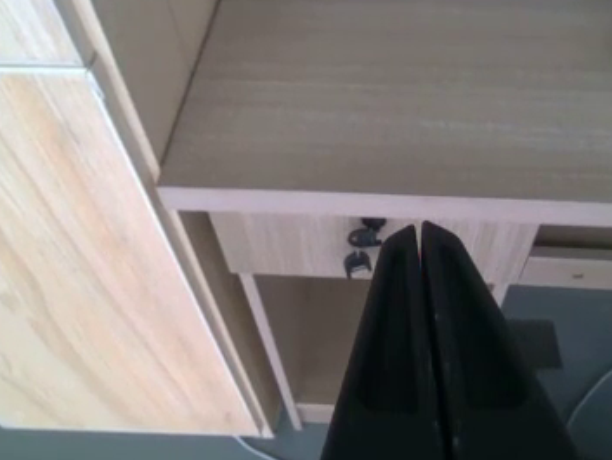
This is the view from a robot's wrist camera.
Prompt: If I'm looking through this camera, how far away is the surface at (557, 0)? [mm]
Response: Its depth is about 621 millimetres.

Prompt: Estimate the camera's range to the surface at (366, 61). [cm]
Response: Approximately 56.8 centimetres.

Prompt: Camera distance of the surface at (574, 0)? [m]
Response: Estimated at 0.620 metres.

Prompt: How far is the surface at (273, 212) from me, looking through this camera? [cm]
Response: That's 51.4 centimetres.

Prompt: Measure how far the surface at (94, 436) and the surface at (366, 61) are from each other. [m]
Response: Roughly 0.919 metres in a straight line.

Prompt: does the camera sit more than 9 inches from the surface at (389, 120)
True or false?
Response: True.

